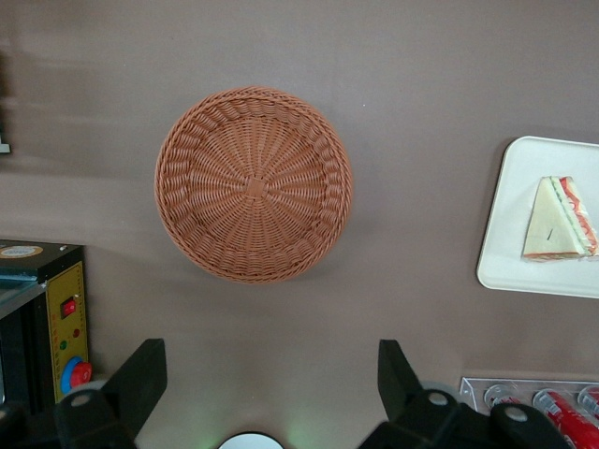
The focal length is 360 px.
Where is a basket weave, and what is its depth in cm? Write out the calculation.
Position in the image: (253, 186)
Endpoints: (155, 185), (351, 185)
Apparent size = 351 − 155 = 196 px
Actual size ≈ 28.7 cm
Depth = focal length × actual size / apparent size = 360 × 28.7 / 196 = 52.7 cm
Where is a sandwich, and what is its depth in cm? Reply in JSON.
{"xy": [560, 233], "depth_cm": 56.0}
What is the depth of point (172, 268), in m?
0.621
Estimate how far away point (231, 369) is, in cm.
67.1
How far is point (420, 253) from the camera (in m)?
0.630
